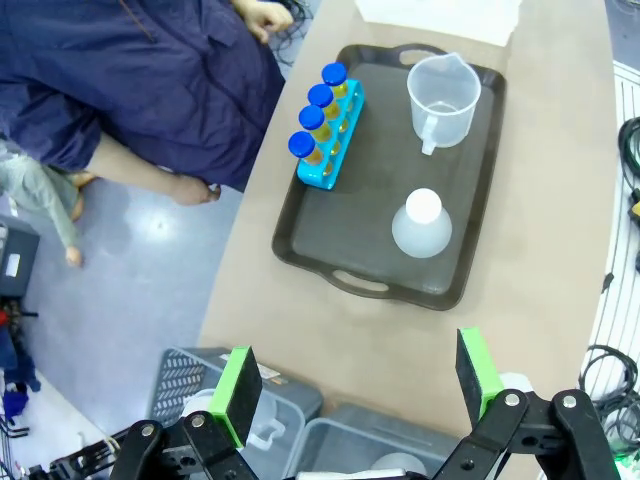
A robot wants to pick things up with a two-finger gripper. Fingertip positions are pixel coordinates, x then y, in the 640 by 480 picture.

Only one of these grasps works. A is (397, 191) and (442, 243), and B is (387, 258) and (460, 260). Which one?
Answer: A

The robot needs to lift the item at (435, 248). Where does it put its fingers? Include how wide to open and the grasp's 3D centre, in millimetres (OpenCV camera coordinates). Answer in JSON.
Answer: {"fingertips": [[387, 218], [459, 216]], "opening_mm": 84, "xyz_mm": [116, -32, 406]}

